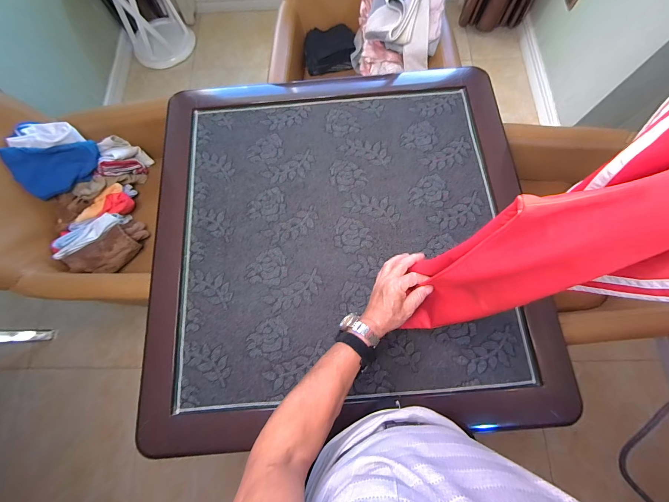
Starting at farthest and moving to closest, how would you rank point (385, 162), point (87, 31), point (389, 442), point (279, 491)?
1. point (87, 31)
2. point (385, 162)
3. point (389, 442)
4. point (279, 491)

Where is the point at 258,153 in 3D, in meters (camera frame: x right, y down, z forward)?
(-0.212, -0.272, 0.796)

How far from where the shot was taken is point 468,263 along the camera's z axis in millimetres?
354

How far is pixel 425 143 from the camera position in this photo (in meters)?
0.785

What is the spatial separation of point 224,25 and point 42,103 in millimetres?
1253

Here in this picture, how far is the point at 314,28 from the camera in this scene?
119.4cm

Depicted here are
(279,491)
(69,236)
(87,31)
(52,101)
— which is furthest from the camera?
(87,31)

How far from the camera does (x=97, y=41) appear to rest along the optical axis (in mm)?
1603

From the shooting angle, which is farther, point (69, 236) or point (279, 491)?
point (69, 236)

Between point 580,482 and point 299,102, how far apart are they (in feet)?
5.799

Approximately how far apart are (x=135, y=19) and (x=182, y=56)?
0.954ft

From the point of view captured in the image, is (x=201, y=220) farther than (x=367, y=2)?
No

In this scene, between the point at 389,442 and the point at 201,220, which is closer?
the point at 389,442

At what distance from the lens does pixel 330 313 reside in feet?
2.192

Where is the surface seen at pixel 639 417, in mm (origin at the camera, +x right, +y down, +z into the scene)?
(1287, 702, 1204)

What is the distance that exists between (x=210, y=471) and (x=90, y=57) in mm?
2226

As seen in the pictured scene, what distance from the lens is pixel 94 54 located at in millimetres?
1596

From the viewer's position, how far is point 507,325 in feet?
2.108

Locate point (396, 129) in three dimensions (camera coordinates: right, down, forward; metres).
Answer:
(0.175, -0.339, 0.797)

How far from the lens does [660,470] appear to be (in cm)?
119.1

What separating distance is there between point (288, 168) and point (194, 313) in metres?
0.438

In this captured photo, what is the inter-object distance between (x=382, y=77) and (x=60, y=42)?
168.6cm

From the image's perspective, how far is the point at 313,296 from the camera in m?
0.682
